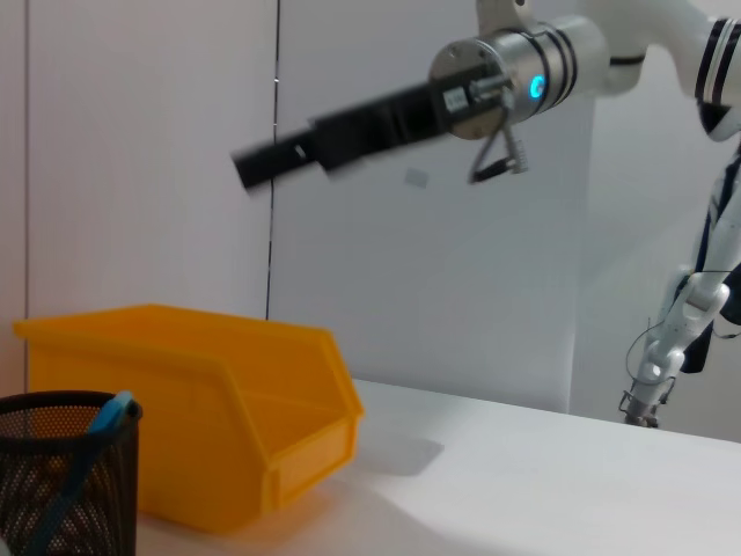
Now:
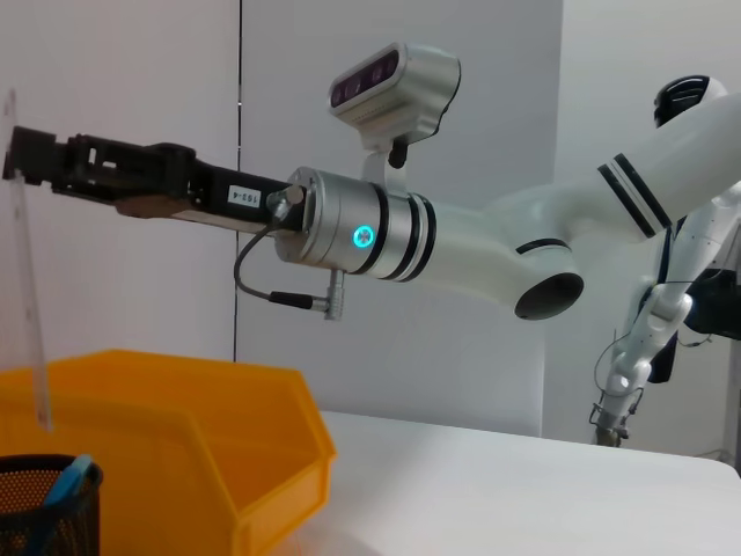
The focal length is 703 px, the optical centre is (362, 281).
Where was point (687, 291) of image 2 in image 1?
[724, 281]
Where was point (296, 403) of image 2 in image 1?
[327, 361]
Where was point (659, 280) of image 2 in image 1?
[696, 269]
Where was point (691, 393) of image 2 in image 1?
[724, 385]
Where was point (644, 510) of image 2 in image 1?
[668, 485]
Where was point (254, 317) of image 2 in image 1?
[287, 285]
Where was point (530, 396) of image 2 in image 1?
[559, 373]
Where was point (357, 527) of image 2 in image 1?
[381, 485]
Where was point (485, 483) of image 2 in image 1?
[509, 452]
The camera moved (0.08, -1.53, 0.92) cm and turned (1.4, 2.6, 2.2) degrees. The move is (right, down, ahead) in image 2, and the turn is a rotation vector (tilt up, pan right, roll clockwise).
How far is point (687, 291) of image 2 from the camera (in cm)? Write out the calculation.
Match in image 1: (724, 281)
Lens distortion: small
Corrected for the turn = (724, 281) rotated by (-1.4, -2.6, -2.2) degrees = (685, 285)
Shift in y = 285 - 291 = -6 px, too small to triangulate
Estimated depth ~ 189.3 cm
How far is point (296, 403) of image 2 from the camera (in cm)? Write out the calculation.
Match in image 1: (327, 361)
Lens distortion: small
Corrected for the turn = (327, 361) rotated by (-1.4, -2.6, -2.2) degrees = (298, 381)
Shift in y = 381 - 403 = -22 px
Pixels from centre = 381 - 281 = 100 px
Depth = (focal length * move down - pixels from centre * move ahead) / shift = (703 * (-1.53) - 100 * 0.92) / (-22) = (-1075.59 - 92) / (-22) = -1167.59 / (-22) = 53.1 cm
